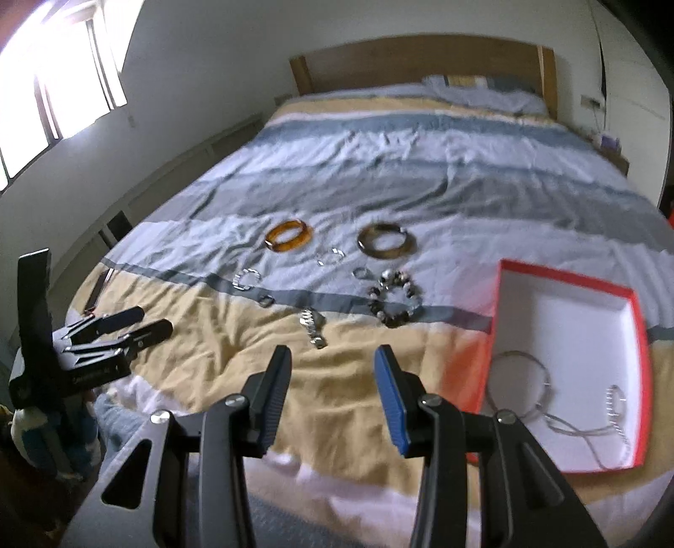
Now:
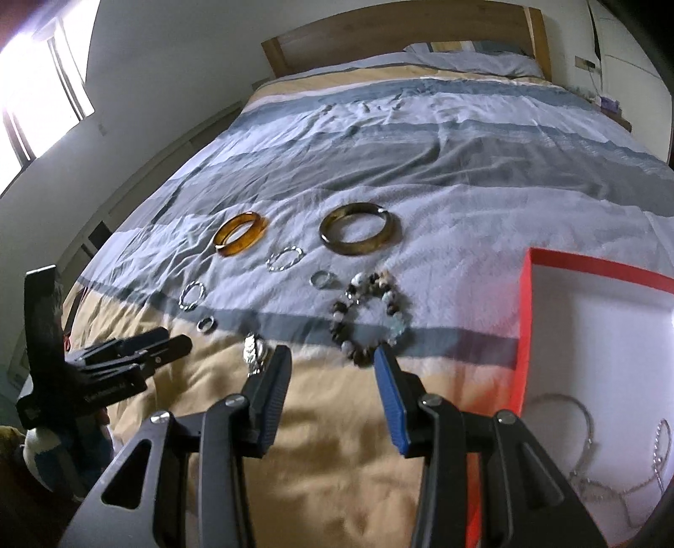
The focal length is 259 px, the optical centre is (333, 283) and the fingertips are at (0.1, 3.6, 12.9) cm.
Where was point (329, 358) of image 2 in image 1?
[368, 321]
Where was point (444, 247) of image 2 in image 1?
[445, 258]
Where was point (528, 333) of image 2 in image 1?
[498, 314]
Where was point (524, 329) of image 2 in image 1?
[496, 311]
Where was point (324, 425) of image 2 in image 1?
[368, 361]
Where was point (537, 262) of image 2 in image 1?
[507, 268]
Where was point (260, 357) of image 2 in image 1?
[316, 323]
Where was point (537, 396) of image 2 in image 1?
[505, 352]
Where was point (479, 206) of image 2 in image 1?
[472, 231]
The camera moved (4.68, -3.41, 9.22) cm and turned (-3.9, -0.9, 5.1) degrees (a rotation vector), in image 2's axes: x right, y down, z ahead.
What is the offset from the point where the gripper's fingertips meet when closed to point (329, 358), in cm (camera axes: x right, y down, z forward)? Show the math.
Match in image 1: (368, 321)
Lens distortion: small
Without the rotation = (368, 321) rotated by (3.9, 0.9, -5.1) degrees = (374, 300)
Shift in y = 300 - 358 = -58 px
Pixels from centre = 300 - 283 = 17 px
Depth = (focal length · move down - pixels from centre · move ahead) / shift = (259 · (-3.41) - 17 · 9.22) / (-58) = (-883.19 - 156.74) / (-58) = -1039.93 / (-58) = 17.9 cm
Right of the camera = (x - centre x) · depth / focal length = (329 - 333) · 17.9 / 259 = -0.3 cm
Down from the camera = (y - centre y) · depth / focal length = (358 - 283) · 17.9 / 259 = 5.2 cm
From the fingertips = (right, down, depth) - fingertips = (-0.3, 5.2, 17.9) - (0.1, 3.6, 12.9) = (-0.4, 1.6, 5.0) cm
Would the fingertips close on that exact spot? no
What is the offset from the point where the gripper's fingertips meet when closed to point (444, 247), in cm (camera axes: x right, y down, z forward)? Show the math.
Match in image 1: (445, 258)
Lens distortion: too large to triangulate
Depth by eye ≈ 21.1 cm
Right of the camera ≈ 9.8 cm
Down from the camera ≈ -3.2 cm
From the fingertips = (right, down, depth) - fingertips = (9.8, -3.2, 21.1) - (0.1, 3.6, 12.9) = (9.7, -6.8, 8.2) cm
Would the fingertips close on that exact spot? no
